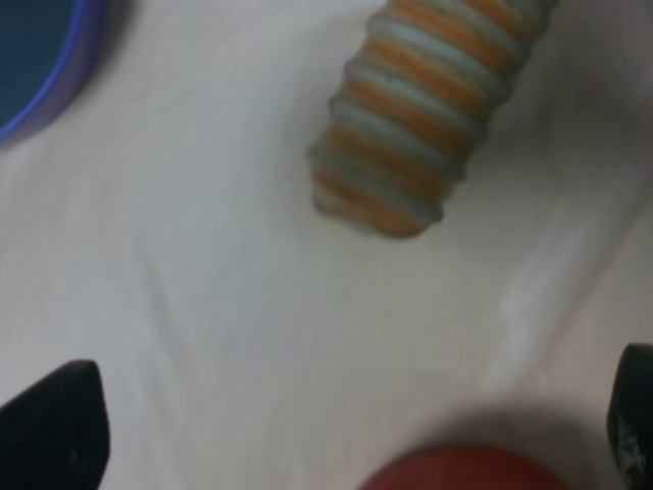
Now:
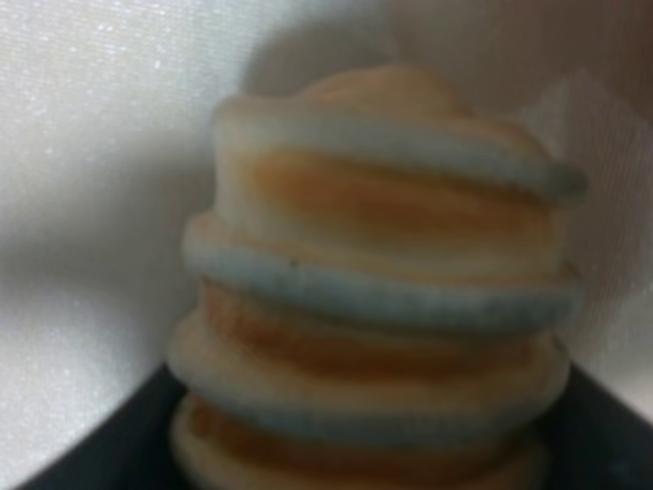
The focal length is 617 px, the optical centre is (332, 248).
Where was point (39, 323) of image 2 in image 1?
out of view
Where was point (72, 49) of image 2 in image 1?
out of view
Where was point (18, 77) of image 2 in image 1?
out of view
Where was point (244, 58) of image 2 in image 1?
out of view
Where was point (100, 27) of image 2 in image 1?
out of view
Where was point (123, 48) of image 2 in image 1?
out of view
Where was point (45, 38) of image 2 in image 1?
out of view
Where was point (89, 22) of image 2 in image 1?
out of view
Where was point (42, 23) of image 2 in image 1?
out of view
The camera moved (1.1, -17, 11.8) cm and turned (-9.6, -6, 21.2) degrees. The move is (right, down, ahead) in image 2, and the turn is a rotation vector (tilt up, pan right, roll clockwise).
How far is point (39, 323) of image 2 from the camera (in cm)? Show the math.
Same point in image 1: out of view, so can't triangulate
Depth by eye ≈ 11.5 cm
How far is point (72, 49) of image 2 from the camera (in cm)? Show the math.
Same point in image 1: out of view, so can't triangulate
Depth by eye ≈ 10.0 cm
